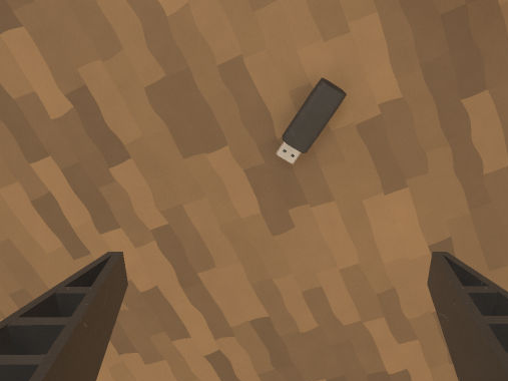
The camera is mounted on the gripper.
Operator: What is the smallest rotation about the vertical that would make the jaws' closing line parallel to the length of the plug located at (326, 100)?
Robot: 59°
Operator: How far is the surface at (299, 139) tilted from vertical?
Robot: 90°
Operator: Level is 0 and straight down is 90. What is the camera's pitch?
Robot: 62°
